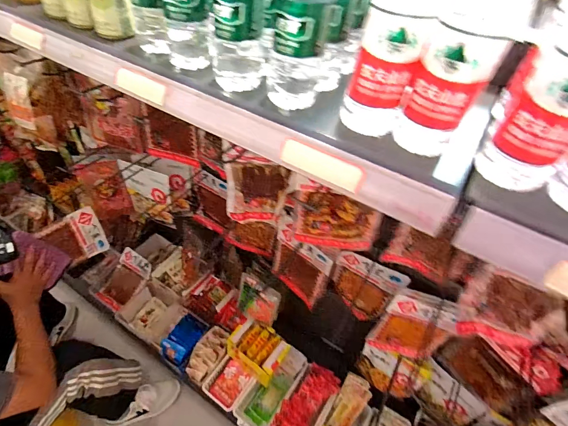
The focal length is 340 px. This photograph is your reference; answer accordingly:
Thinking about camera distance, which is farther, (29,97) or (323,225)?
(29,97)

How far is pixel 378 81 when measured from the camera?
356 millimetres

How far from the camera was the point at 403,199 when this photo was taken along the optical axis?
35.9 centimetres

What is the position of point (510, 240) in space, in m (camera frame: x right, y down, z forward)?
(0.209, 0.026, 0.333)

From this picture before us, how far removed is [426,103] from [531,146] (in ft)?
0.323

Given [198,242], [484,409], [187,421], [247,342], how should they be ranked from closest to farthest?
1. [484,409]
2. [247,342]
3. [198,242]
4. [187,421]

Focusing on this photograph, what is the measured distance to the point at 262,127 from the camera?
15.89 inches

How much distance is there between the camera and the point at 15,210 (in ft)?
4.939

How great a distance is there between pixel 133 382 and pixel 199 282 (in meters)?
0.405

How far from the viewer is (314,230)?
2.317 feet

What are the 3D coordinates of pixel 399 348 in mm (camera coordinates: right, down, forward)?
(298, 355, 909)

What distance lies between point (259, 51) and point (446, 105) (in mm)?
227

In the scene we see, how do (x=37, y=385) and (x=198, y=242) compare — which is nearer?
(x=37, y=385)

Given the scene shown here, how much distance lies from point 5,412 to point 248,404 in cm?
69.6

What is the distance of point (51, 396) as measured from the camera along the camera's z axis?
83.6 centimetres

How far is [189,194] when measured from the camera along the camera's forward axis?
3.594 ft

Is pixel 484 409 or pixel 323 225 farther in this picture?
pixel 484 409

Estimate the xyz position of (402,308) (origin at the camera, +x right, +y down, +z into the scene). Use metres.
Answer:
(0.262, 0.215, 0.780)

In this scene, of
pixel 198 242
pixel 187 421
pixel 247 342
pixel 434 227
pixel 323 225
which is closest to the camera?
pixel 434 227

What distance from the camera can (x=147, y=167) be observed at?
1.011 metres

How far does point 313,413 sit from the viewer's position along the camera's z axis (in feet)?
3.617

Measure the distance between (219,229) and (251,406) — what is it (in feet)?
2.022

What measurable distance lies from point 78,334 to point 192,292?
0.606 metres
